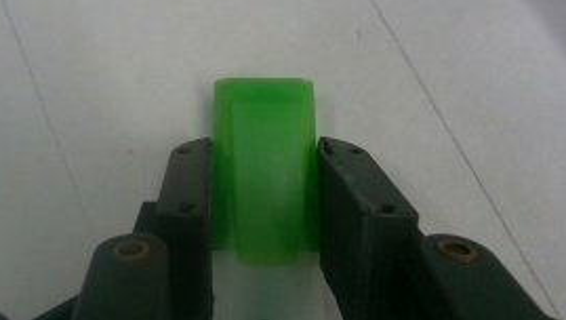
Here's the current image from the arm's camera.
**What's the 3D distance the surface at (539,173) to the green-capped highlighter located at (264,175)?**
77 mm

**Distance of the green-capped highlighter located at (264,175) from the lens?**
86 mm

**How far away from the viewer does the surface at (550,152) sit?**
126 mm

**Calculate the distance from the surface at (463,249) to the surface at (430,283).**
11 mm

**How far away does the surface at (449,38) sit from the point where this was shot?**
129 mm

